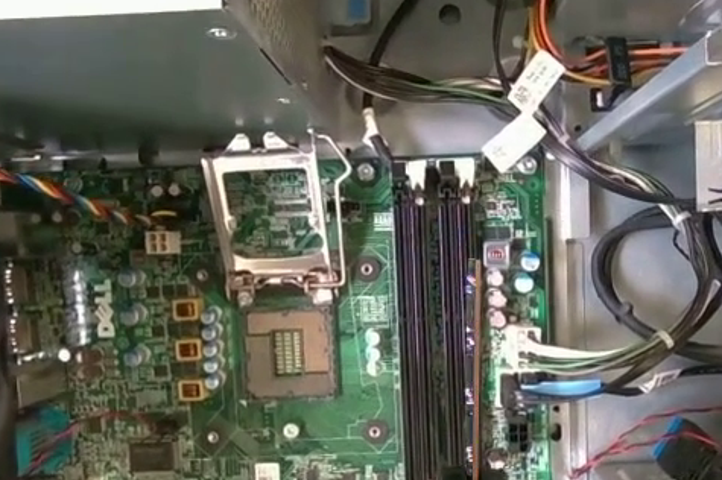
A gripper closing on the CPU socket at (x=291, y=351) needs an opening of about 4.1 centimetres.
The straight-line distance between the CPU socket at (x=291, y=351) and the motherboard at (x=310, y=433) is 3.9 centimetres.
Along the camera's viewing axis, the motherboard at (x=310, y=433) is 27.6 centimetres out.
